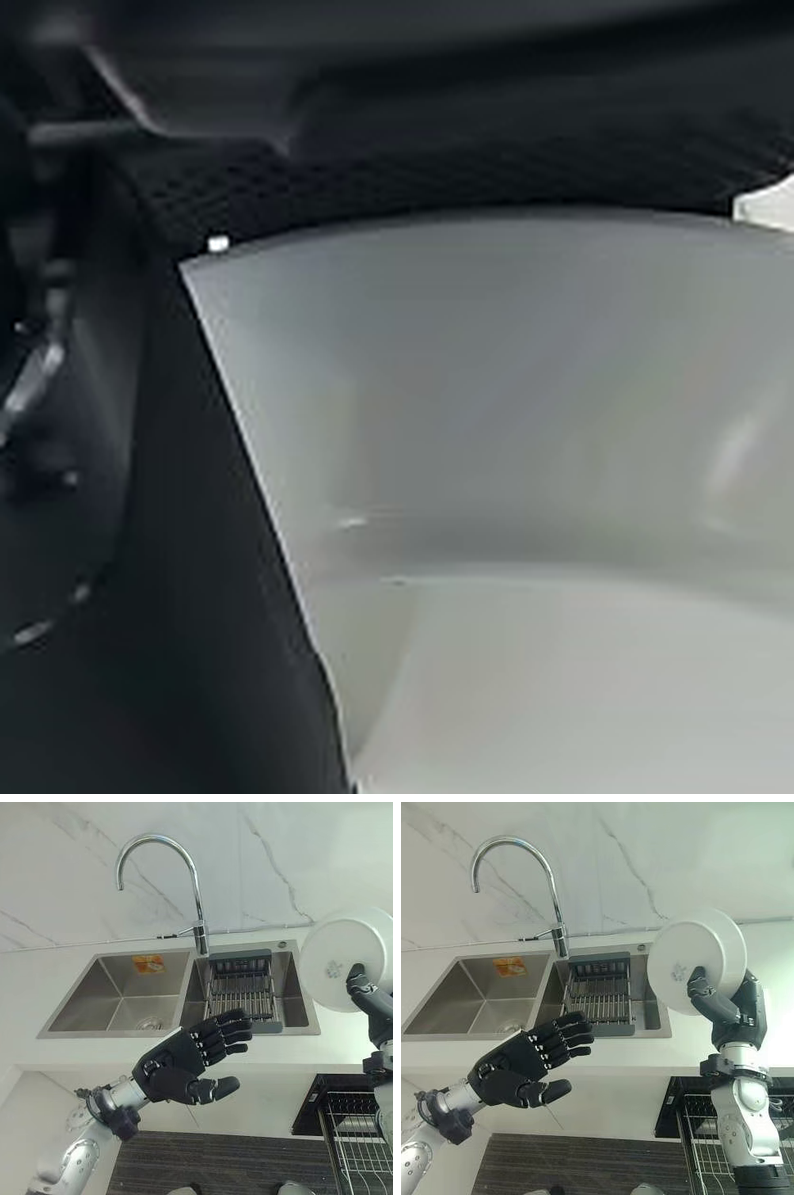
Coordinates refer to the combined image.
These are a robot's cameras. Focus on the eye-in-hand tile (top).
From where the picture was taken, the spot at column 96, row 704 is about two inches away.
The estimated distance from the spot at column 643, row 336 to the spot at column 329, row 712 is two inches.
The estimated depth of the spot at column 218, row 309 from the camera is five inches.
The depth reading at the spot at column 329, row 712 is three inches.
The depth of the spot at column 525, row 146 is four inches.
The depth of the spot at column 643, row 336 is five inches.
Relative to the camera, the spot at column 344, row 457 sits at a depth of five inches.
